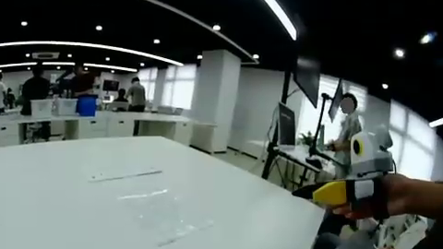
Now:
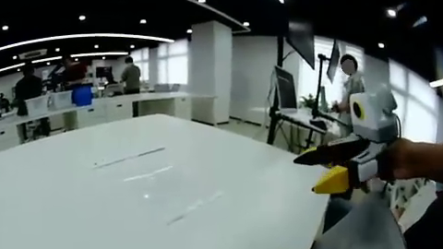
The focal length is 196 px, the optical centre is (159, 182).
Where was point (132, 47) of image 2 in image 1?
[142, 65]
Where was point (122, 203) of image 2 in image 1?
[117, 219]
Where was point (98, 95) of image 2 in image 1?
[102, 108]
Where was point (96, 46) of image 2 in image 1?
[107, 59]
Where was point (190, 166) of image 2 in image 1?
[186, 192]
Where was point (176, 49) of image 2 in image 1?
[184, 73]
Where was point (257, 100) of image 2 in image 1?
[257, 134]
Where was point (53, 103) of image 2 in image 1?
[57, 108]
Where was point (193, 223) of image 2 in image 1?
[184, 247]
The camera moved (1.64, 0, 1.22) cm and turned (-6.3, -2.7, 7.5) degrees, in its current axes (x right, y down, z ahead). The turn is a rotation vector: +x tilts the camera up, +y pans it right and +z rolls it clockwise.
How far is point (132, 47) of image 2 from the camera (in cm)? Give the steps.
In image 1: (142, 65)
Lens distortion: too large to triangulate
Depth by eye: about 561.2 cm
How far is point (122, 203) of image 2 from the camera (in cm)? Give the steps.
In image 1: (117, 219)
Lens distortion: small
Corrected for the turn = (117, 219) rotated by (6.3, 2.7, -7.5) degrees = (131, 201)
Shift in x = 131 - 122 = 9 px, too small to triangulate
Depth by eye: about 43.2 cm
